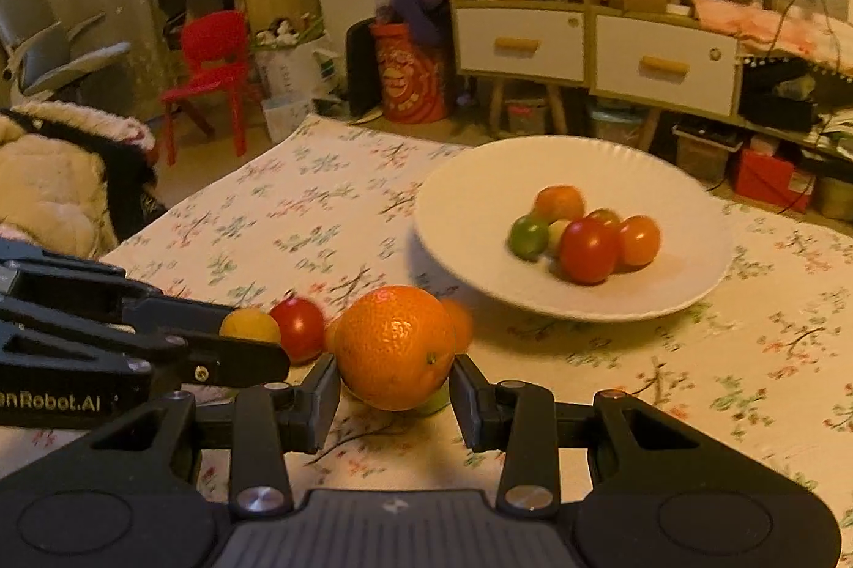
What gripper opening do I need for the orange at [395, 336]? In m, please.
~0.038m.
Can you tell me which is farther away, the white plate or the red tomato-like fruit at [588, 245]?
The white plate.
